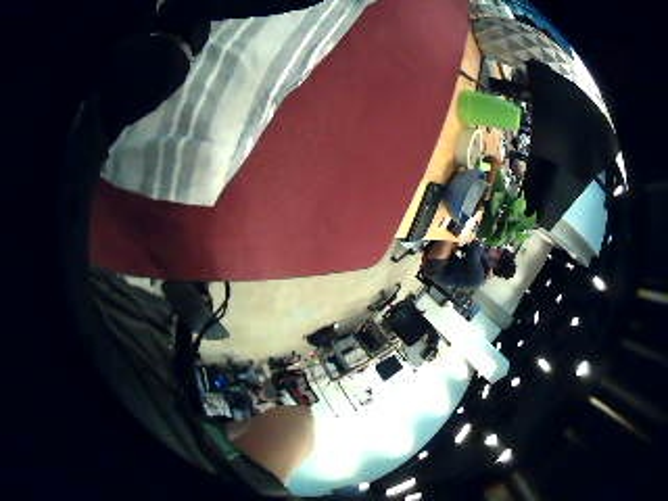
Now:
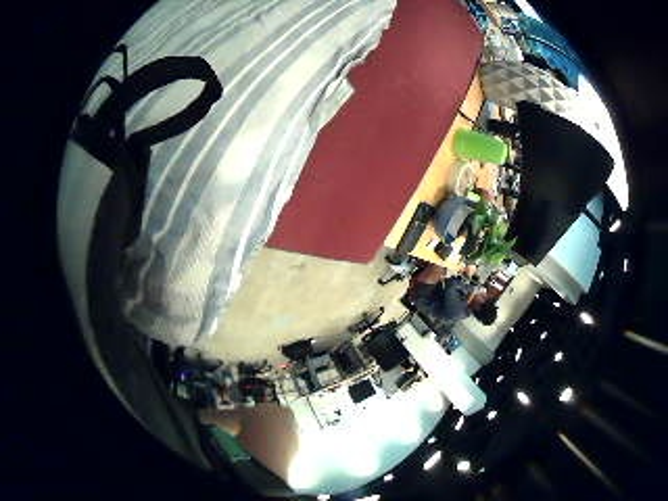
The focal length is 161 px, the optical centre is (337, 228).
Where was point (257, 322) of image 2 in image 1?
[278, 319]
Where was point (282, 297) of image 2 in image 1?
[298, 291]
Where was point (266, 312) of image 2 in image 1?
[284, 307]
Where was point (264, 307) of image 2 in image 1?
[282, 304]
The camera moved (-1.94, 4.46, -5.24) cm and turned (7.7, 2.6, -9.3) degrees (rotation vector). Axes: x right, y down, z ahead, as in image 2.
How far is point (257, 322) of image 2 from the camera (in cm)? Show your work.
In image 1: (278, 319)
Lens distortion: too large to triangulate
Depth ≈ 106.4 cm
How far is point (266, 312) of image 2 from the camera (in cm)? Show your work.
In image 1: (284, 307)
Lens distortion: too large to triangulate
Depth ≈ 106.9 cm
